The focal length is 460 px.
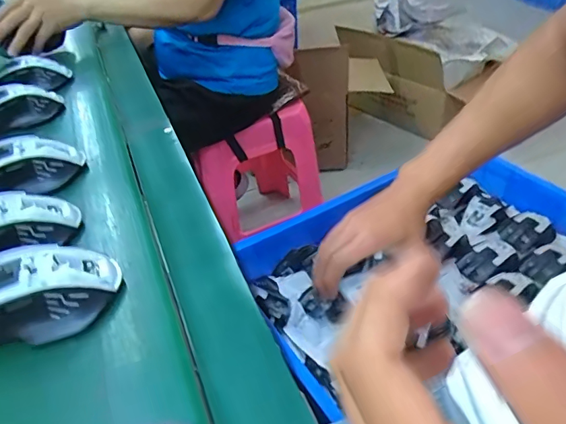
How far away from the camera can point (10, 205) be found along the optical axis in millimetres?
364

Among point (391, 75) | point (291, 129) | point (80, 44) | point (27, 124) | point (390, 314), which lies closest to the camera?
point (390, 314)

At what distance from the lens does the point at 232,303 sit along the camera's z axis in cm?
32.5

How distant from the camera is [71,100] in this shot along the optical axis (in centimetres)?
58.6

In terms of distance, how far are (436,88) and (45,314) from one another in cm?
178.7

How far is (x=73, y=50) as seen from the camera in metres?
0.78

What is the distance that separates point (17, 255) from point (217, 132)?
28.70 inches

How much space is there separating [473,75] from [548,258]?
111.7cm

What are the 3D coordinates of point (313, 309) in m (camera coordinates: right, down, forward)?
(0.049, 0.156, 0.741)

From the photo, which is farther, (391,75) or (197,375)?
(391,75)

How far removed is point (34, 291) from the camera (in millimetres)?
286

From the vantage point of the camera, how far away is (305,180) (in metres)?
1.31

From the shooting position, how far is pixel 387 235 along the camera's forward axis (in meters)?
0.48

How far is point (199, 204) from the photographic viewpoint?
0.40m

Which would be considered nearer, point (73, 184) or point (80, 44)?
point (73, 184)

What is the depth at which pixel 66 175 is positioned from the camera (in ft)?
1.44

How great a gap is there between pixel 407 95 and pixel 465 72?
0.701ft

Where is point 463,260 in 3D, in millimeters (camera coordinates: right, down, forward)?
(315, 84, 821)

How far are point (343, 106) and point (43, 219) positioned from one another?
1265mm

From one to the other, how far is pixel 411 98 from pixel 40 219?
163.9cm

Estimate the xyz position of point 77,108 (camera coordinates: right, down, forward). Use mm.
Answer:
(-260, -131, 573)

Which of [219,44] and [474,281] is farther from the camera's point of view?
[219,44]

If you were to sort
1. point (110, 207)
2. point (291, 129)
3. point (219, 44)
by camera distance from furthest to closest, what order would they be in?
point (291, 129) → point (219, 44) → point (110, 207)
